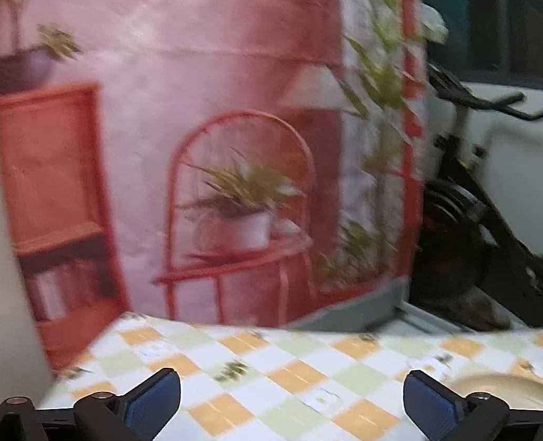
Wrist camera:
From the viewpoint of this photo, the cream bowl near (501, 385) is 373 mm away.
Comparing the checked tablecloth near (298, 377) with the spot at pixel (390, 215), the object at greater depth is the spot at pixel (390, 215).
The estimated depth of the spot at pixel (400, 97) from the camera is 1185 mm.
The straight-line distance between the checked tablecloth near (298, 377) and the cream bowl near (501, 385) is 253 mm.
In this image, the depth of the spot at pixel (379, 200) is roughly 1223 mm.
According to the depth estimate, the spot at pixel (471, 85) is 1467 mm from the camera.
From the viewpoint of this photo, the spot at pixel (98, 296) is 755 mm away.
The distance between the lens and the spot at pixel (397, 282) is 1383 mm.
